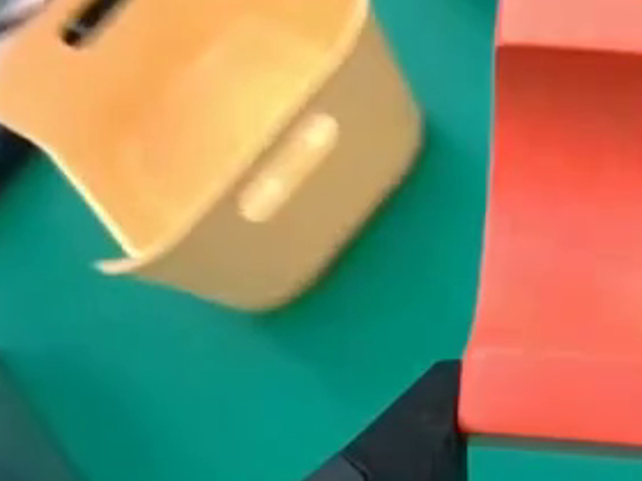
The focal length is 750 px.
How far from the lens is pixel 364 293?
31.3 centimetres

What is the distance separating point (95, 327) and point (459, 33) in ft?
0.75

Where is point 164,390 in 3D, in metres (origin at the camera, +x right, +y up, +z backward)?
(-0.067, -0.067, -0.353)

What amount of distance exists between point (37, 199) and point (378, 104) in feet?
0.87

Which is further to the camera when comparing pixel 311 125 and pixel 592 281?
pixel 311 125

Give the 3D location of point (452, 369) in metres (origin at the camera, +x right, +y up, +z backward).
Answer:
(0.018, -0.017, -0.098)

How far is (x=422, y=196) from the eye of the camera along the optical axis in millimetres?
320

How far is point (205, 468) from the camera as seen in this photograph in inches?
12.58

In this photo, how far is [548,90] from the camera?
0.10 metres

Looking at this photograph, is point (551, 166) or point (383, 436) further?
point (551, 166)

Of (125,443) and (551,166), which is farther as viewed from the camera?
(125,443)

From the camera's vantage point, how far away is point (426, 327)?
28.9 cm

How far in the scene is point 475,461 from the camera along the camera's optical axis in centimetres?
25.3

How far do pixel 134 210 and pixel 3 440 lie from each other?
11.5 cm

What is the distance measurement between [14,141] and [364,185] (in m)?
0.28

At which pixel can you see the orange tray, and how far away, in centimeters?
(222, 130), 40.6 centimeters

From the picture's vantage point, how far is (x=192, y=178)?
15.82 inches

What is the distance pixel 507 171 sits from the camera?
10.9 cm
